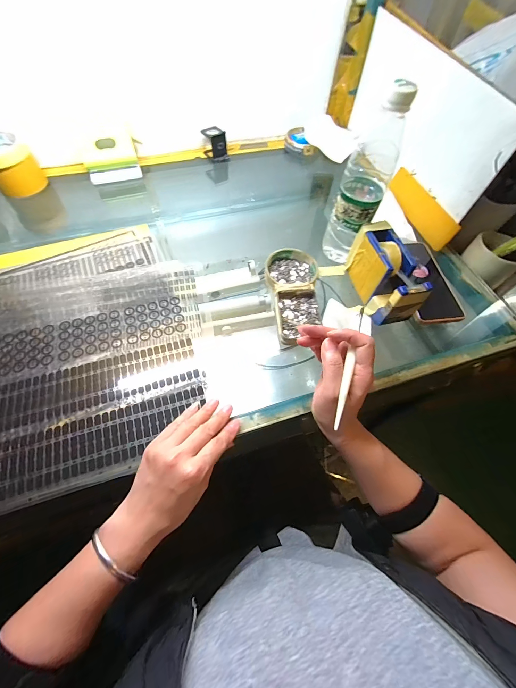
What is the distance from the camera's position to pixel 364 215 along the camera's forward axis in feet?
1.287

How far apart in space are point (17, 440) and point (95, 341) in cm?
14.0

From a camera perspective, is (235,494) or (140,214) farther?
(140,214)

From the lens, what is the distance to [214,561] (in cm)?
41.5

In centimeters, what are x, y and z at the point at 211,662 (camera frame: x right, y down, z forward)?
(-2.9, 20.4, 17.6)

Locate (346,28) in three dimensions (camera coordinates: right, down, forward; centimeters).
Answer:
(18.3, -65.5, 57.4)

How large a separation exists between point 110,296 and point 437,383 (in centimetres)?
57.4

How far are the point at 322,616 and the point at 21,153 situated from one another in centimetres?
81.1

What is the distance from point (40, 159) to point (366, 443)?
2.491ft

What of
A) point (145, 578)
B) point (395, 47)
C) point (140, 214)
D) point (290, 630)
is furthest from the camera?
point (140, 214)

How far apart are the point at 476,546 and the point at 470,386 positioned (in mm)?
249

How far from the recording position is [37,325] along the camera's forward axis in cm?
39.3

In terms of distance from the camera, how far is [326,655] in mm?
177

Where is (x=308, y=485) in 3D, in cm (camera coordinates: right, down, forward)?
(8.4, 23.6, 46.2)

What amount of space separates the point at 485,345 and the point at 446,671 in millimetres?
393

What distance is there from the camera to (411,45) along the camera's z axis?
0.482 metres

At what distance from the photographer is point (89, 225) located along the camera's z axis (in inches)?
27.61

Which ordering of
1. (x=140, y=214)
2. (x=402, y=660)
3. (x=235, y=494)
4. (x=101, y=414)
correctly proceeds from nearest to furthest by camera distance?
(x=402, y=660) < (x=101, y=414) < (x=235, y=494) < (x=140, y=214)

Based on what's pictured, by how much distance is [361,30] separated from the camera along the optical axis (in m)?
0.571

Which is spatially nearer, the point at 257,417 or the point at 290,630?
the point at 290,630

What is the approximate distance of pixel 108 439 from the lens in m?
0.321

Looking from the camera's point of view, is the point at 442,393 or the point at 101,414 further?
the point at 442,393

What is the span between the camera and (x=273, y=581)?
0.233 metres
